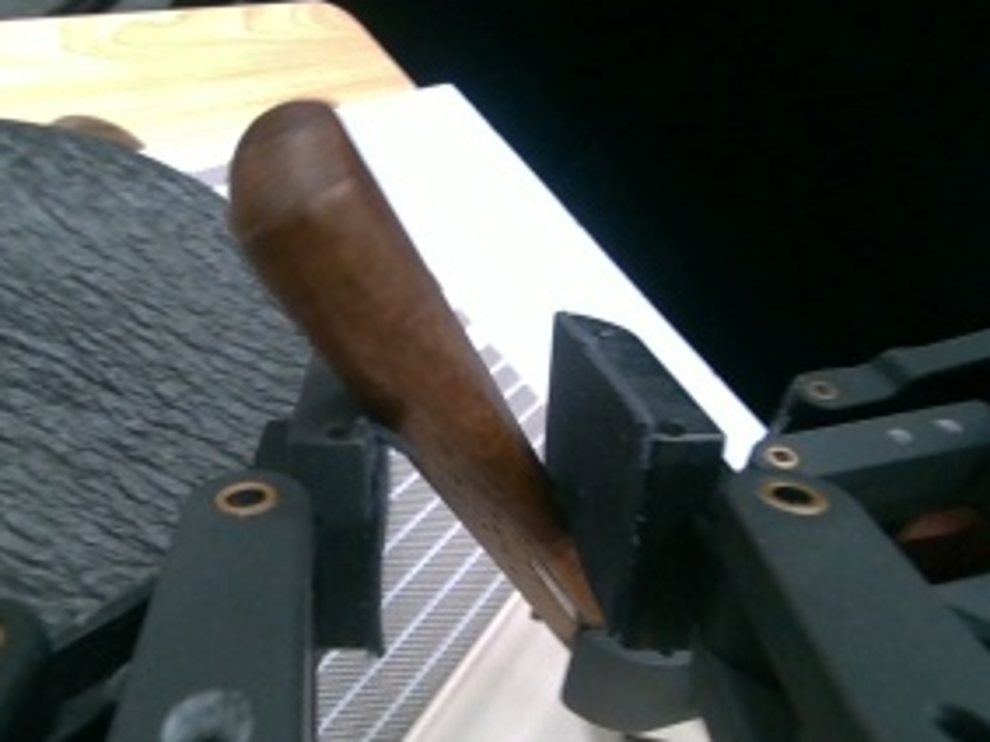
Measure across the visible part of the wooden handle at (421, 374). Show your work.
Actual span ≈ 1.4 cm
Endpoints: (366, 407), (471, 345)
Span in the image = √((471 − 366)² + (407 − 345)²) = 122 px
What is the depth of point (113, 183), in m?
0.274
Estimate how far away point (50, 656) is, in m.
0.061
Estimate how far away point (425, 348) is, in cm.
8.4
